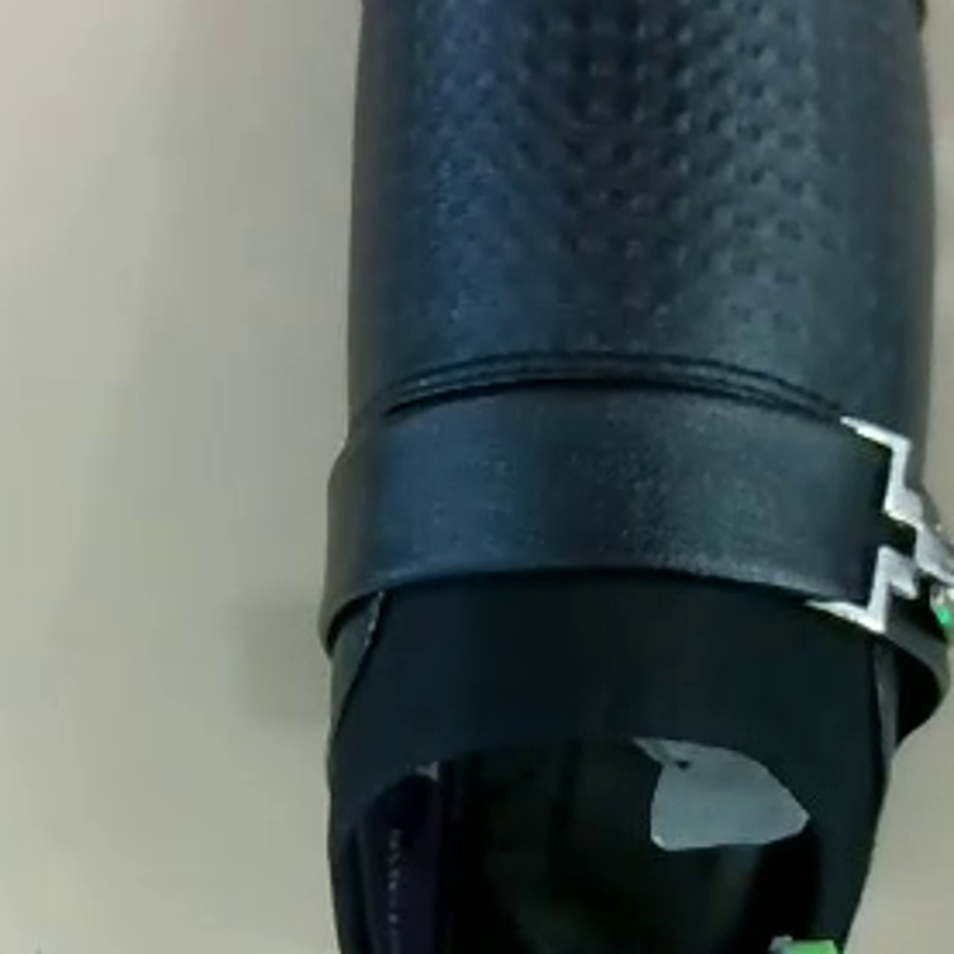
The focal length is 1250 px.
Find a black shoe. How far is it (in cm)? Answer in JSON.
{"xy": [649, 580], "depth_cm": 13.5}
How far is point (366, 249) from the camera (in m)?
0.159
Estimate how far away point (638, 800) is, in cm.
16.6
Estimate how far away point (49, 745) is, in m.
0.265
